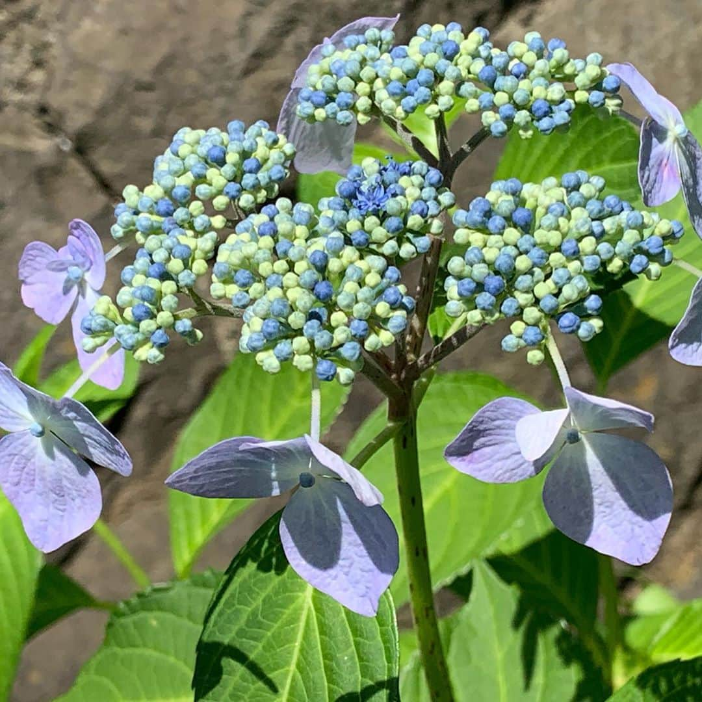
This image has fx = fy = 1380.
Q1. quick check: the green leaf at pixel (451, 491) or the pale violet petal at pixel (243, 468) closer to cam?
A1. the pale violet petal

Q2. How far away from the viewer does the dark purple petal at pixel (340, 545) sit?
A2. 17.7 centimeters

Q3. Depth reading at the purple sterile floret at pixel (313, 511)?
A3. 17.8 centimeters

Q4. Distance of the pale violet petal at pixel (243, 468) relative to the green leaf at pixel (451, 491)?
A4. 8.6 centimeters

